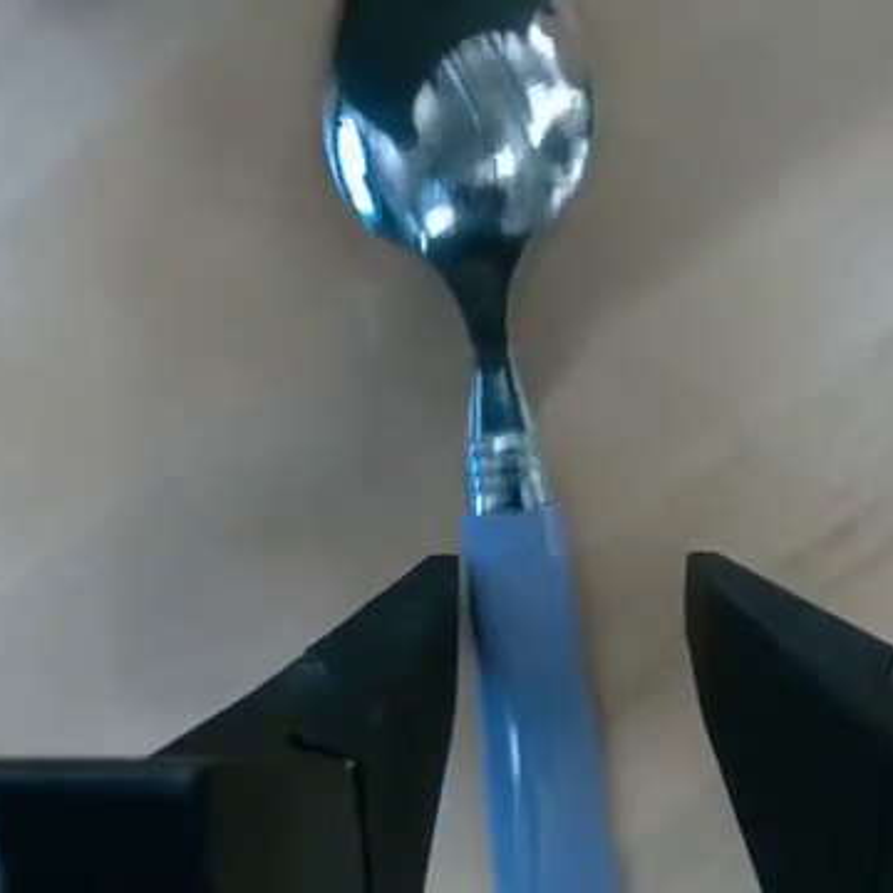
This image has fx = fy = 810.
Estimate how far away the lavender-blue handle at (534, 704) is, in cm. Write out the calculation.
Real size ≈ 1.5 cm
Opposite edges: (482, 711), (592, 697)
Apparent size = √((592 − 482)² + (711 − 697)²) = 111 px
Depth = focal length × real size / apparent size = 810 × 1.5 / 111 = 10.9 cm
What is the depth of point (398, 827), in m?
0.071
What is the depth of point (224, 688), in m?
0.116
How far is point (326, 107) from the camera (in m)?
0.105
